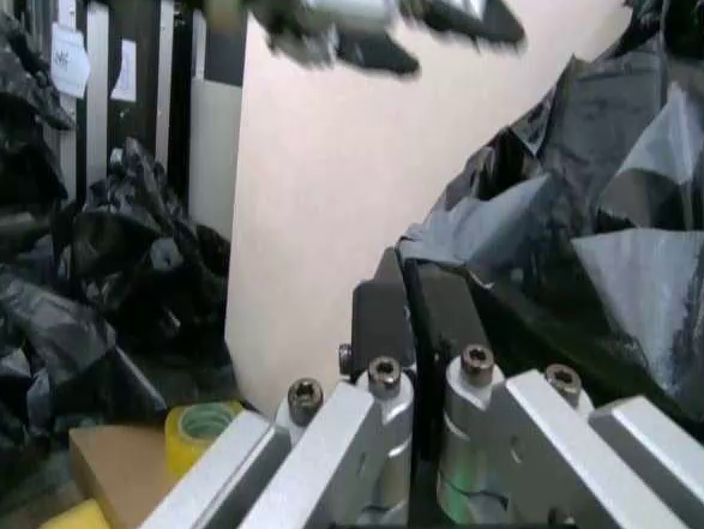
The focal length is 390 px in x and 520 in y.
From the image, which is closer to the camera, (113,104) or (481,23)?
(481,23)

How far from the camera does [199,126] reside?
3.427 feet

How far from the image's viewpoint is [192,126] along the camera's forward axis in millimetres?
1080

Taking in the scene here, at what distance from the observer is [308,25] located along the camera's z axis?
16.7 cm

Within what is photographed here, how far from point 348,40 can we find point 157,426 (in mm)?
613

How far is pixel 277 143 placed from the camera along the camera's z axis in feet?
2.159

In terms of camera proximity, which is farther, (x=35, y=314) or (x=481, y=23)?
(x=35, y=314)

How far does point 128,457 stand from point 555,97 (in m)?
0.649

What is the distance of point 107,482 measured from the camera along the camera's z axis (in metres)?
0.531

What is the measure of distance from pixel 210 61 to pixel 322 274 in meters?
0.861

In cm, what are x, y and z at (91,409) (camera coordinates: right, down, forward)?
(-41.0, 17.1, 61.3)

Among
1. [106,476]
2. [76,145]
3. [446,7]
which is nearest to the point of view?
[446,7]

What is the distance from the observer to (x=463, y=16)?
0.164 meters

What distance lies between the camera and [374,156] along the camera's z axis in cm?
54.0

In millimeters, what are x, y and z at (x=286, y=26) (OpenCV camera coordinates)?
(-30, -81, 177)

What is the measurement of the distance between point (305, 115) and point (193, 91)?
61.9 cm

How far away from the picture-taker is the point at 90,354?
0.624 m

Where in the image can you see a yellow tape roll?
(200, 427)
